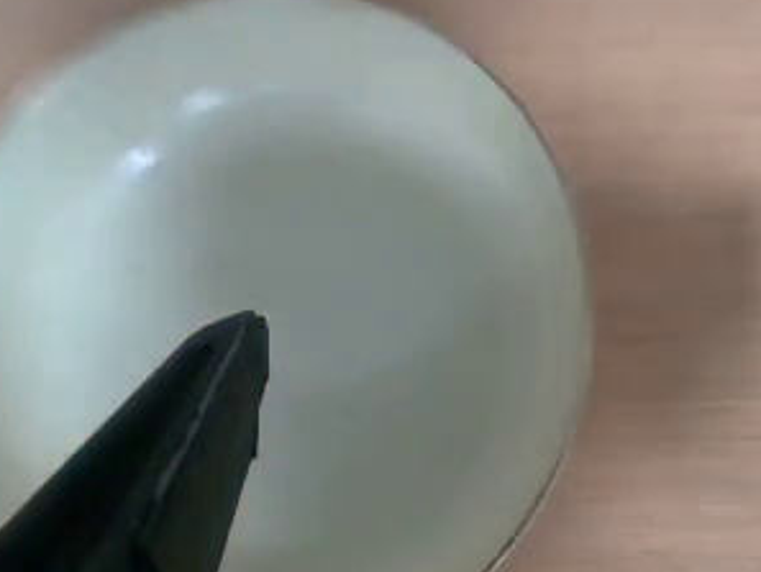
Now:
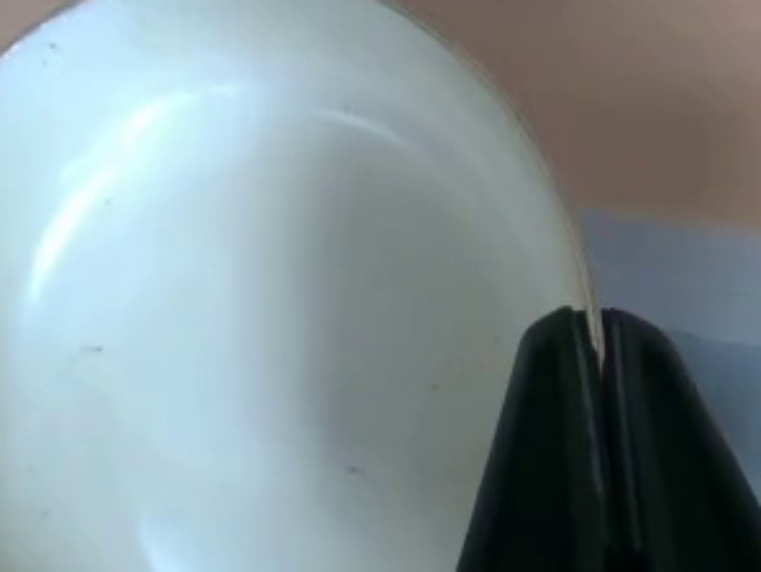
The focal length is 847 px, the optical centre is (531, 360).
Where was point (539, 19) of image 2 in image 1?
[385, 387]
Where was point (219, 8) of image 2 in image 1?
moved
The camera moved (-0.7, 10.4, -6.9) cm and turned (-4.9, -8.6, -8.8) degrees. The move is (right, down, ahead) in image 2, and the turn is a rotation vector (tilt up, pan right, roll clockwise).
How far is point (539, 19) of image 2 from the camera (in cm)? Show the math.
In image 1: (385, 387)
Lens distortion: small
Without the rotation = (385, 387) rotated by (4.9, 8.6, 8.8) degrees = (516, 302)
Disparity in y = 302 − 19 = 283 px
Pixels from centre = 302 − 360 = -58 px
Depth = (focal length × move down − pixels from centre × move ahead) ÷ disparity = (847 × 10.4 − (-58) × (-6.9)) ÷ 283 = (8808.8 − 400.2) ÷ 283 = 8408.6 ÷ 283 = 29.7 cm
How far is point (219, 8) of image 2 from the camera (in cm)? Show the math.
In image 1: it moved, so can't triangulate
Depth ≈ 14.6 cm
